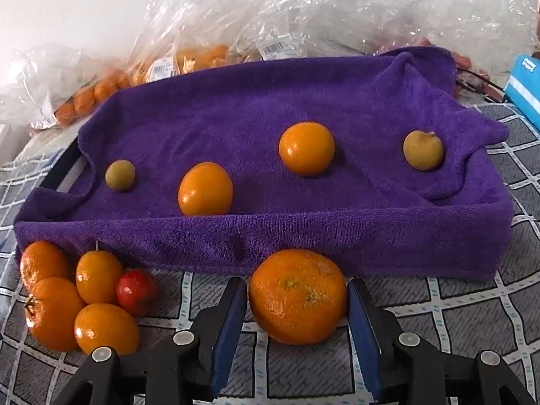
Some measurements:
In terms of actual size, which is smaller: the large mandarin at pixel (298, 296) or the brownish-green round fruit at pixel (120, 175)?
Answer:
The brownish-green round fruit
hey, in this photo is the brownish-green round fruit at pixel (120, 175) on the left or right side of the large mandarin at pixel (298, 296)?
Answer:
Left
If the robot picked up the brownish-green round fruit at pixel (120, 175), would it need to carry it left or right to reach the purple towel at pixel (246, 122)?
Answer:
Right
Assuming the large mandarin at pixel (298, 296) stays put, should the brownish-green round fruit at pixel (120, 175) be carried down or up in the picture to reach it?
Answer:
Down
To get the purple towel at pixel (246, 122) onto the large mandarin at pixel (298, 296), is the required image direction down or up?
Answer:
Down
